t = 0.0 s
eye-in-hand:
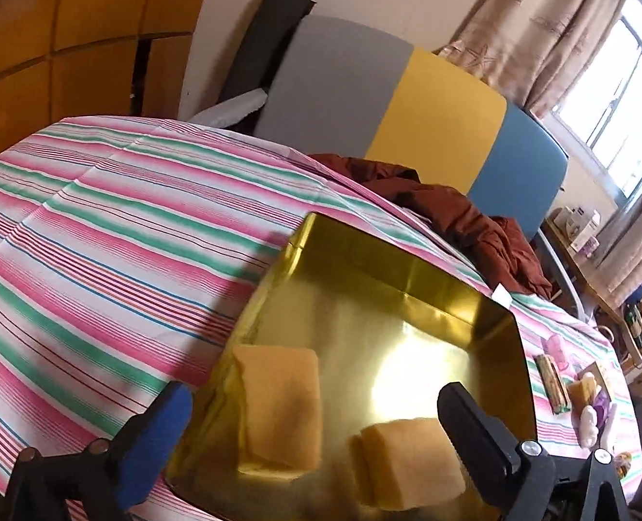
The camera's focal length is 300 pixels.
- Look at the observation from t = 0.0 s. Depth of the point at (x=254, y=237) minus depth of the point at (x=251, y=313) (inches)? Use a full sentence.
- The point at (x=254, y=237) is more remote from the camera than the point at (x=251, y=313) by 5.0 inches.
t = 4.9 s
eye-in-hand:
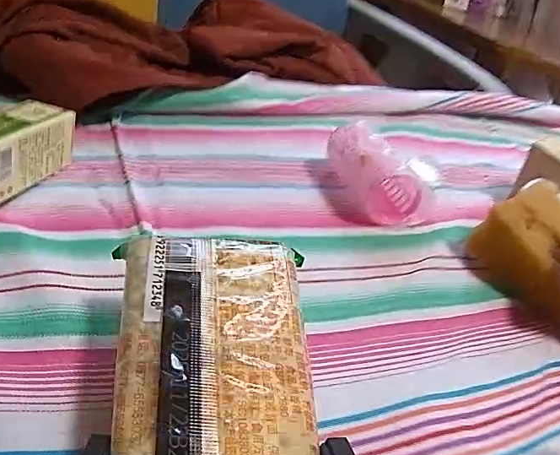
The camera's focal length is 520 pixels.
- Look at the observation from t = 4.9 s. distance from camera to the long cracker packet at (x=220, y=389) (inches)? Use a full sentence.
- Measured from the camera, the long cracker packet at (x=220, y=389) is 4.6 inches away.
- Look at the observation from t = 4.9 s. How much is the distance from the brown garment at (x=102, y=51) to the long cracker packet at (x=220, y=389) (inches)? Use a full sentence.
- The long cracker packet at (x=220, y=389) lies at a distance from the brown garment at (x=102, y=51) of about 10.6 inches.
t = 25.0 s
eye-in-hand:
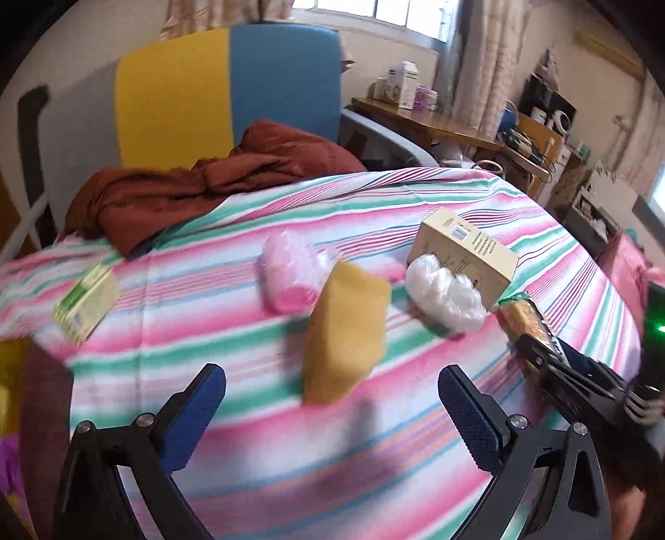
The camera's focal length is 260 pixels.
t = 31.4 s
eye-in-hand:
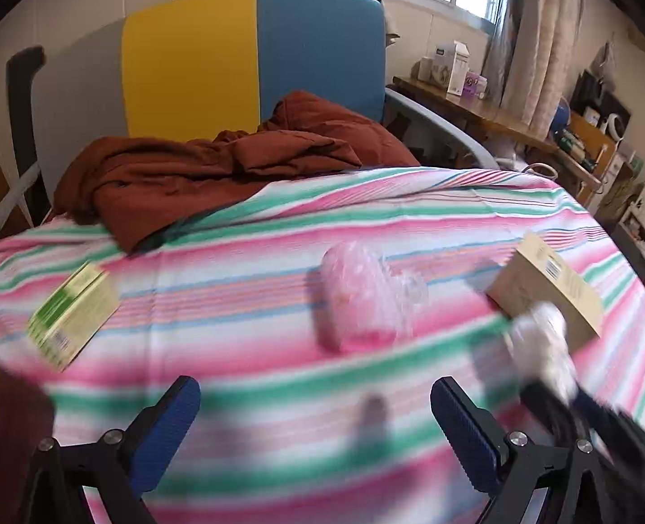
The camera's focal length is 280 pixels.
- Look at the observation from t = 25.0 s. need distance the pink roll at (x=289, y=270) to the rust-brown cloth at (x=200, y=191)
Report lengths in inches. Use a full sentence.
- distance from the pink roll at (x=289, y=270) to the rust-brown cloth at (x=200, y=191) is roughly 7.4 inches
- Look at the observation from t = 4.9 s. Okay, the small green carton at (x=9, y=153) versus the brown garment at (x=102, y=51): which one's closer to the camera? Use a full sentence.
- Comparing the small green carton at (x=9, y=153) and the brown garment at (x=102, y=51), the smaller distance from the camera belongs to the small green carton.
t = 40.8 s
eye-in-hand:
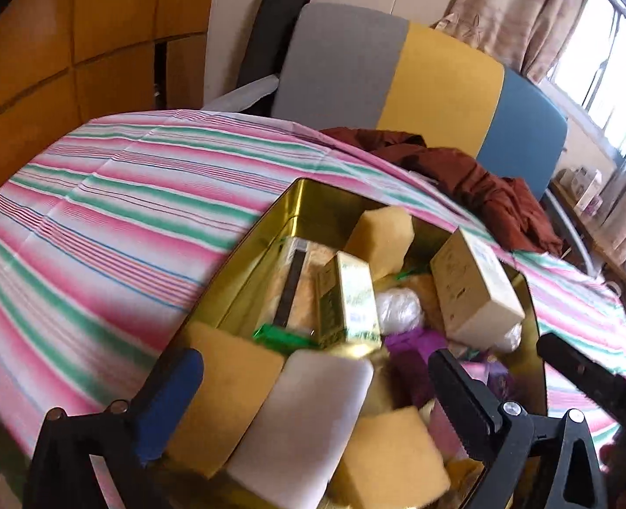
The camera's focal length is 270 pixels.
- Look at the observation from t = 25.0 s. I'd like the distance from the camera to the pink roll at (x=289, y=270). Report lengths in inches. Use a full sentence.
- The pink roll at (x=289, y=270) is at a depth of 7.0 inches.
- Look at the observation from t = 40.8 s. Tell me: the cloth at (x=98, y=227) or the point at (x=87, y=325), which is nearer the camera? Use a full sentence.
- The cloth at (x=98, y=227) and the point at (x=87, y=325) differ in depth, and the closer of them is the point at (x=87, y=325).
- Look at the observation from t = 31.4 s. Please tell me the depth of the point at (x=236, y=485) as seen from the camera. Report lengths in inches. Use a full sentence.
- The scene depth at the point at (x=236, y=485) is 3.7 inches.
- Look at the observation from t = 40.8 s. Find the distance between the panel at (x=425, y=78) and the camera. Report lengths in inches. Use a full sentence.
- The range from the camera to the panel at (x=425, y=78) is 27.3 inches.
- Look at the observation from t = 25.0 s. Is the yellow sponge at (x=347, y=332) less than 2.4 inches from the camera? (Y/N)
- N
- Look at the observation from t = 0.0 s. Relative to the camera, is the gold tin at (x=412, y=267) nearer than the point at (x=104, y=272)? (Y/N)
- N
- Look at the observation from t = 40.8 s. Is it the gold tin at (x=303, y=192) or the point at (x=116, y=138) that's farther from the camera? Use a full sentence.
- Of the gold tin at (x=303, y=192) and the point at (x=116, y=138), the camera is farther from the point at (x=116, y=138).
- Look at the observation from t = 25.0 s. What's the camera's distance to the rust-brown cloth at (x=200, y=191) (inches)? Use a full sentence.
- Seen from the camera, the rust-brown cloth at (x=200, y=191) lies at a depth of 10.4 inches.
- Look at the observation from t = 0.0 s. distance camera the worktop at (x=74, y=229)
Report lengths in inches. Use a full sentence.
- The worktop at (x=74, y=229) appears at a camera distance of 9.6 inches.
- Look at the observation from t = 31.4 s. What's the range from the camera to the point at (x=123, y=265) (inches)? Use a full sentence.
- The point at (x=123, y=265) lies at roughly 7.0 inches from the camera.
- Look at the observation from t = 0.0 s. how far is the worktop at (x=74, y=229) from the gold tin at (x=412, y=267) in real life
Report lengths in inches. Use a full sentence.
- The worktop at (x=74, y=229) lies at a distance from the gold tin at (x=412, y=267) of about 15.0 inches.
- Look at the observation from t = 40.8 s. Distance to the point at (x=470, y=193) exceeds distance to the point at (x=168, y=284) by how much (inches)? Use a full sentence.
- The depth offset of the point at (x=470, y=193) relative to the point at (x=168, y=284) is 6.4 inches.
